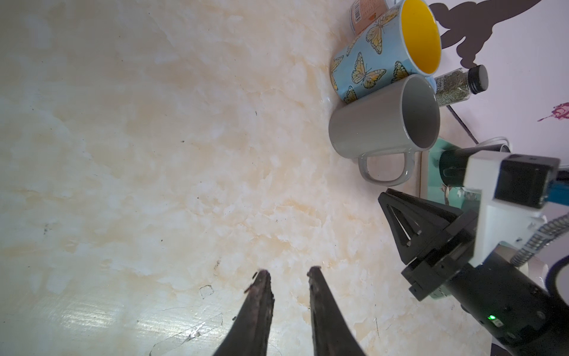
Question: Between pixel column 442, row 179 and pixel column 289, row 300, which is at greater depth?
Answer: pixel column 442, row 179

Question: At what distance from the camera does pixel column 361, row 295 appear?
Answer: 32.1 cm

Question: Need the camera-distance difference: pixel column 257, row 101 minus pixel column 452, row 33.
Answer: -14.7 cm

